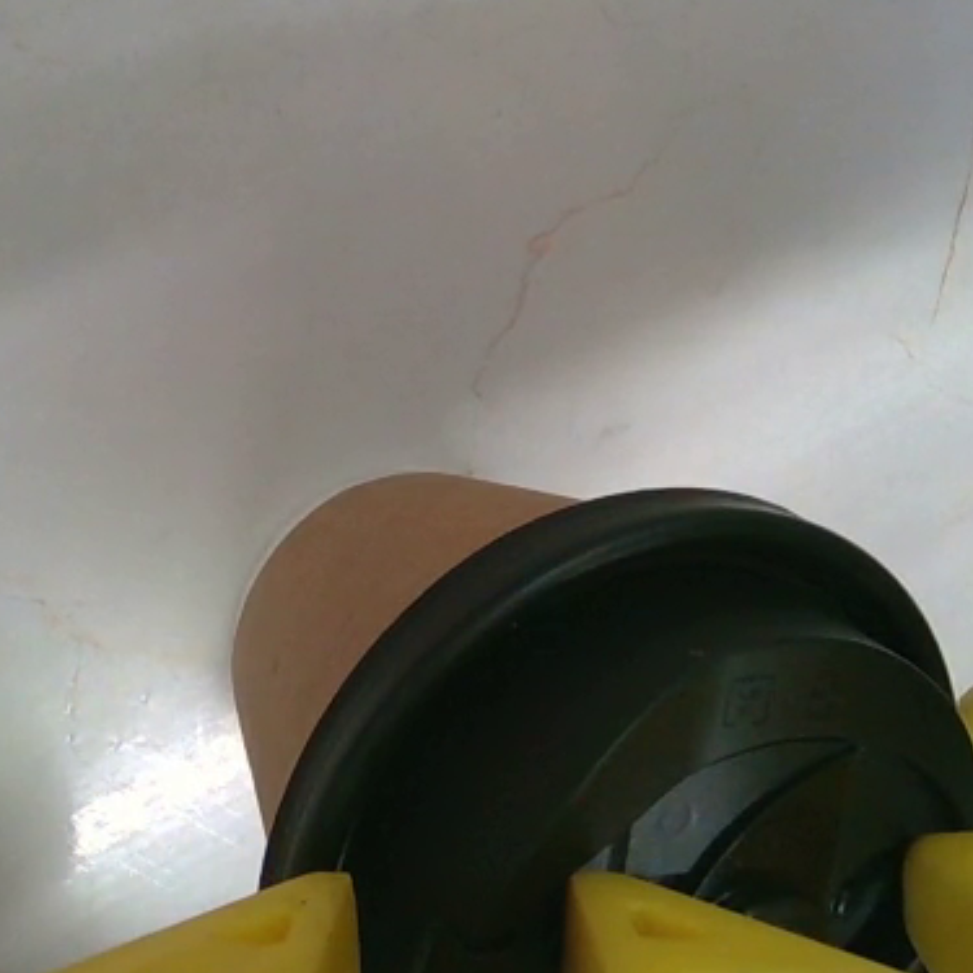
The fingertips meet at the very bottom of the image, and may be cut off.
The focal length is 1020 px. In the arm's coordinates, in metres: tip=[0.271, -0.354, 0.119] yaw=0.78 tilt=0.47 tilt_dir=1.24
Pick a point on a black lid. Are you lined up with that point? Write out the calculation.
Black lid: pixel (675, 688)
Going straight down, the gripper lands at: (459, 925)
Offset right in the image: about 0.019 m
Offset up in the image: about 0.022 m
Image right, in the arm's axes = (cos(yaw), sin(yaw)) = (cos(0.78), sin(0.78)) = (0.711, 0.703)
Image up, in the arm's axes = (-sin(yaw), cos(yaw)) = (-0.703, 0.711)
Move = offset right * image right + offset up * image up = 0.019 * (0.711, 0.703) + 0.022 * (-0.703, 0.711) = (-0.002, 0.029) m
Target = tip + move = (0.271, -0.354) + (-0.002, 0.029) = (0.269, -0.325) m
Length of the move = sqrt((-0.002)^2 + 0.029^2) = 0.029 m
Lined up (within 0.02 m)? 0.029 >= 0.02, so no
